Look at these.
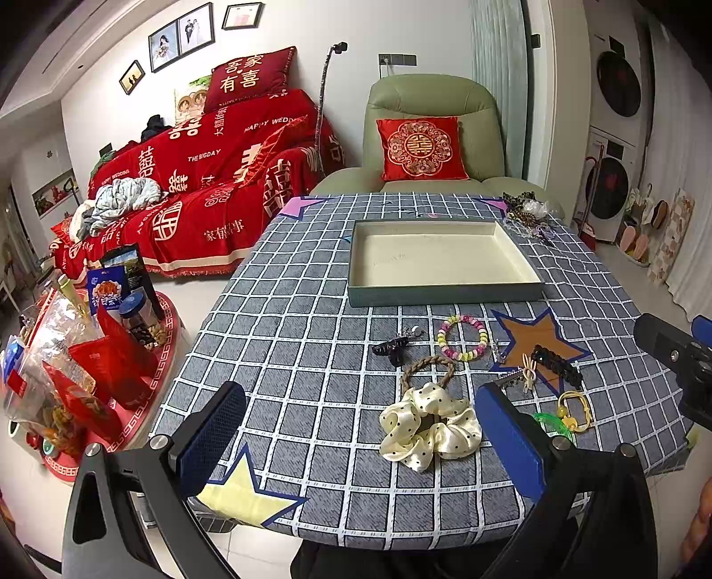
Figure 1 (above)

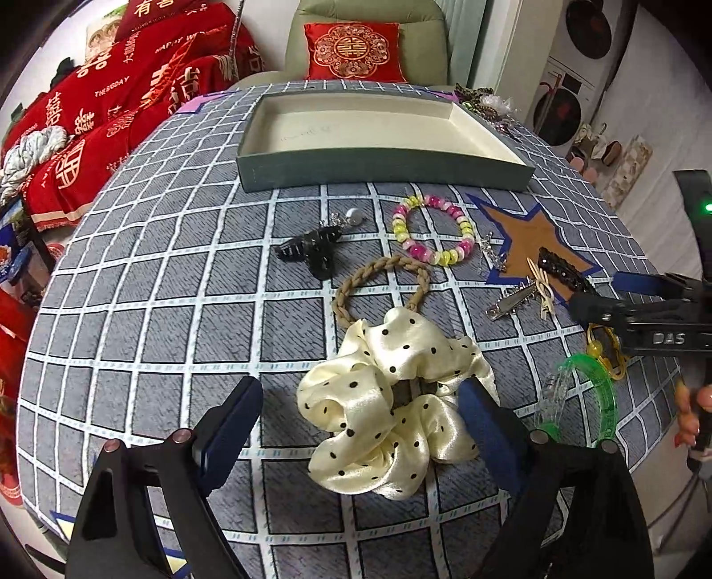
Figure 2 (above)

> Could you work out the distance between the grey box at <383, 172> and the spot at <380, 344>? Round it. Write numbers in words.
seventeen centimetres
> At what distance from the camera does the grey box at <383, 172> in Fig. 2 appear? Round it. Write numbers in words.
twenty-one centimetres
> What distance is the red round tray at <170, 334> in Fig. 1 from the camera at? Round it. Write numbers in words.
sixty-six centimetres
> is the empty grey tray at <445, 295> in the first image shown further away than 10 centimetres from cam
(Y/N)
Y
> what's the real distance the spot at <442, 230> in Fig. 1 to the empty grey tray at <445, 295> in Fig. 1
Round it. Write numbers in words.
twenty-one centimetres
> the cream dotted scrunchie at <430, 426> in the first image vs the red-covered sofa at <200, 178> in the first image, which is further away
the red-covered sofa
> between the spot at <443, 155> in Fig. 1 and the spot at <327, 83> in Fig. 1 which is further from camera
the spot at <327, 83> in Fig. 1
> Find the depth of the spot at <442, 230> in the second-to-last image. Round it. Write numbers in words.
fifty-one centimetres
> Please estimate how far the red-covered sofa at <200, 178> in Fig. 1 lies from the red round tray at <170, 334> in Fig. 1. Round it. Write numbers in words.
one hundred forty-three centimetres
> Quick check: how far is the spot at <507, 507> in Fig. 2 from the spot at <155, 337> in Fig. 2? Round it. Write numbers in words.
twenty-two centimetres
